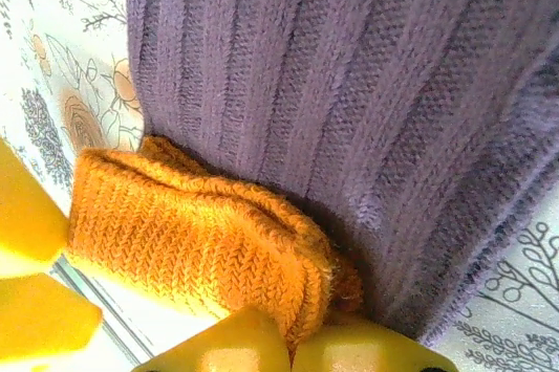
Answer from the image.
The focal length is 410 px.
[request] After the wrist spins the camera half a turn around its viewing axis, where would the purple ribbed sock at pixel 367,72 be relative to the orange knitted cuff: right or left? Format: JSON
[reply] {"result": "left"}
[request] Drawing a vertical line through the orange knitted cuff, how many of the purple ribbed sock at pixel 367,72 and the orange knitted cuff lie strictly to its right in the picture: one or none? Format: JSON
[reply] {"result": "one"}
